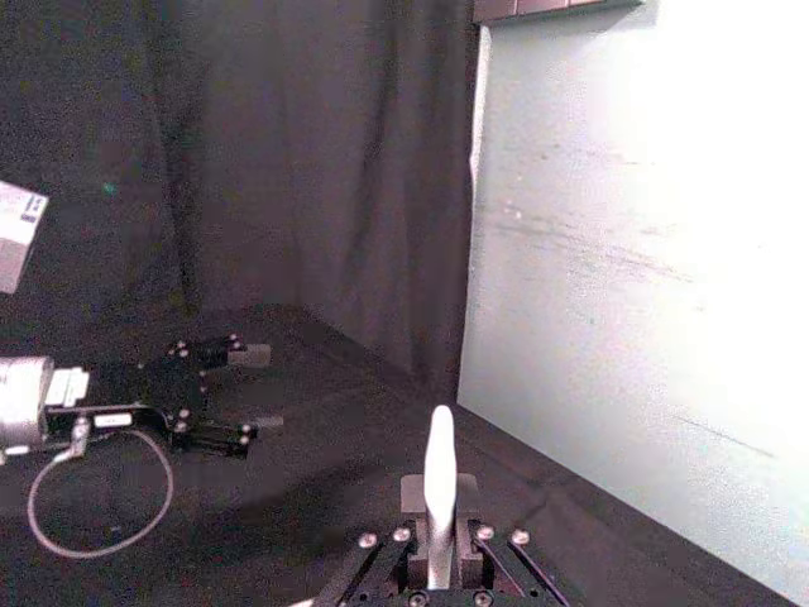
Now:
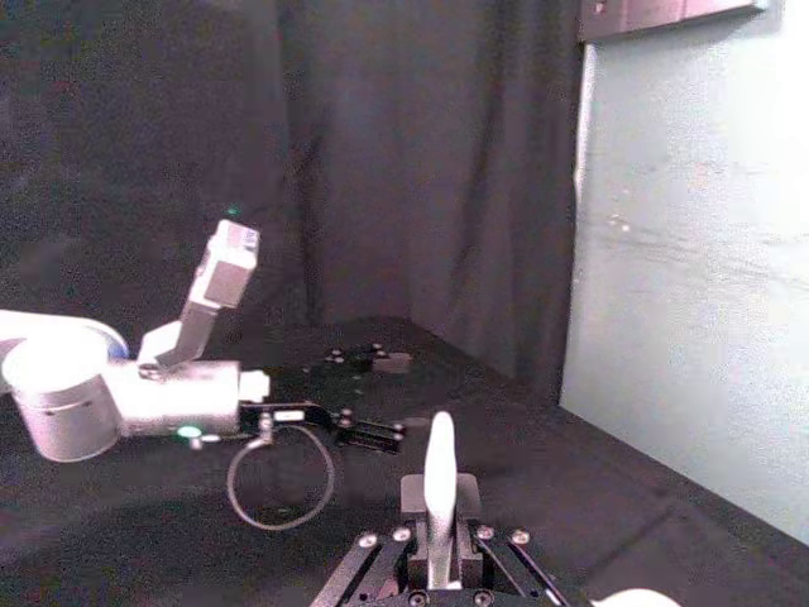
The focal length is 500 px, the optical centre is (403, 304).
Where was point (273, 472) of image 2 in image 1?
[102, 487]
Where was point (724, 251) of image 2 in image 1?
[609, 239]
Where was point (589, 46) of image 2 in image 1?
[484, 27]
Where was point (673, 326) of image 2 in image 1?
[562, 315]
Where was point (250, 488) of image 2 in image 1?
[73, 507]
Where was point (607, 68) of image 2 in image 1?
[500, 52]
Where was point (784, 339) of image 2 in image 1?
[660, 326]
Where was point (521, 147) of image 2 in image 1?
[416, 128]
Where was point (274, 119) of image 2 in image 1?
[135, 79]
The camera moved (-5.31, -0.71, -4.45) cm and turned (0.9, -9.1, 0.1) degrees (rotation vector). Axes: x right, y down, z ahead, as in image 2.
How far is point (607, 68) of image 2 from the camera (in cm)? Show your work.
In image 1: (500, 52)
Lens distortion: small
Corrected for the turn = (500, 52) rotated by (-0.9, 9.1, -0.1) degrees = (584, 51)
Parallax in x = 584 − 607 = -23 px
Pixels from centre = 584 − 403 = 181 px
Depth = (focal length × move right − pixels from centre × move ahead) / parallax = (500 × (-5.31) − 181 × (-4.45)) / (-23) = (-2655 − (-805.45)) / (-23) = -1849.55 / (-23) = 80.4 cm
